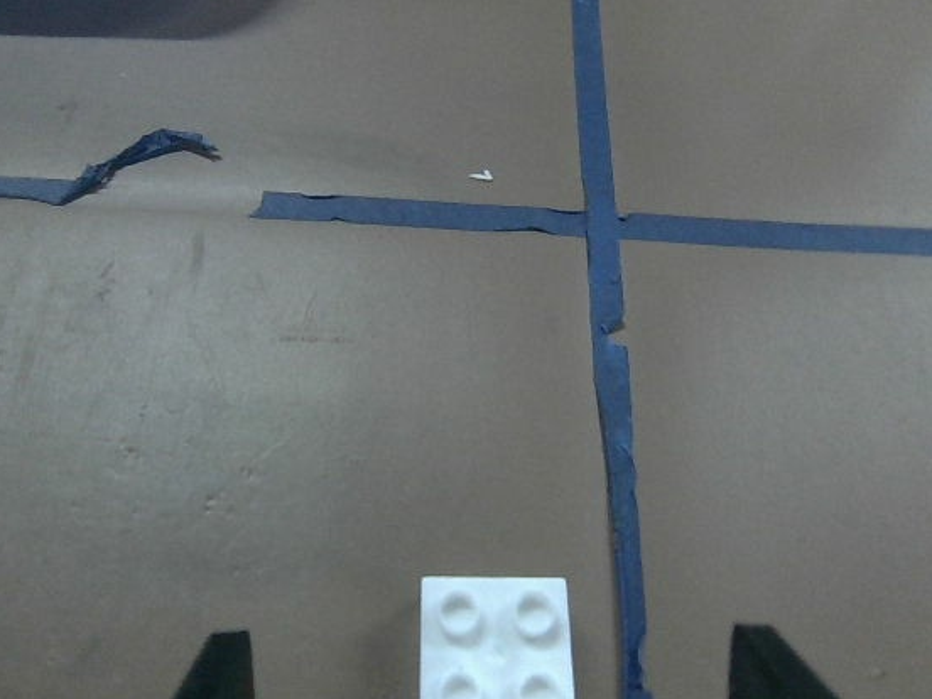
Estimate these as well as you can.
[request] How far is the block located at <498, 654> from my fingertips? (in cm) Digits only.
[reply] 0.4
